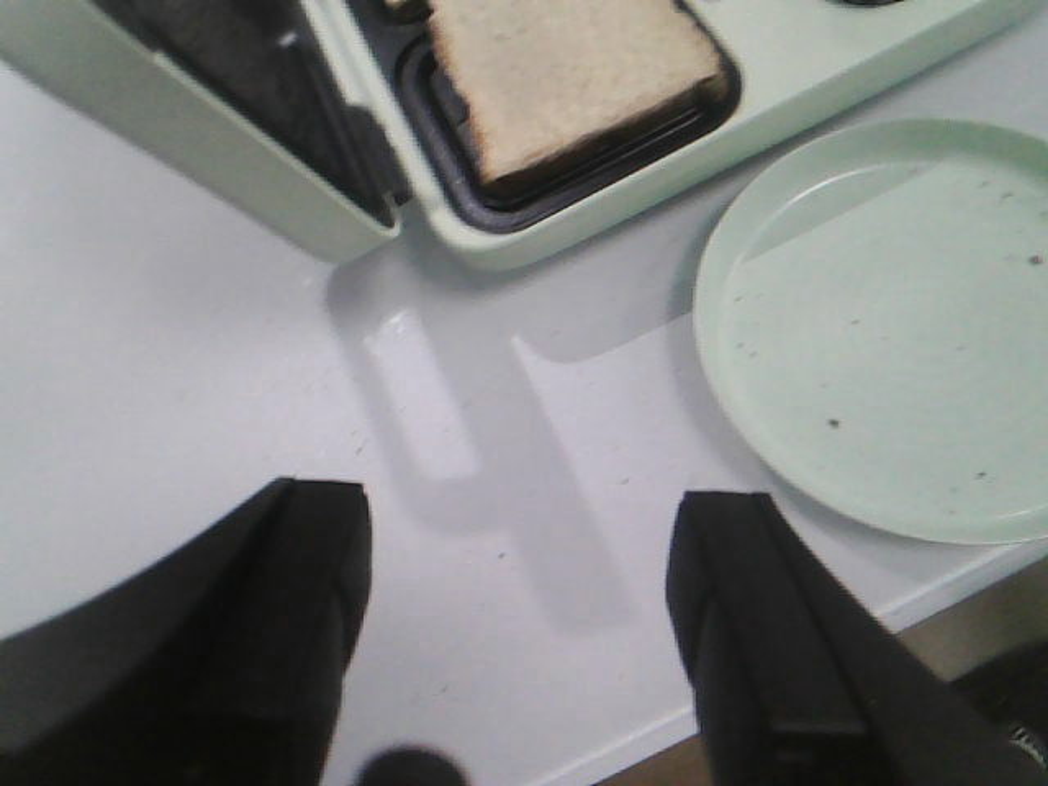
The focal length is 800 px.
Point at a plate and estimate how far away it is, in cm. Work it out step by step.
Position in the image: (871, 290)
Edge pixels: (871, 125), (871, 524)
Span in pixels = 524 - 125 = 399 px
Actual span ≈ 17.4 cm
Distance = focal length * actual span / span in pixels = 800 * 17.4 / 399 = 34.9 cm
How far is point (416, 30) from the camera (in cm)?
38.9
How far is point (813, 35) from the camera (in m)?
0.335
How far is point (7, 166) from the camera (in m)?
0.505
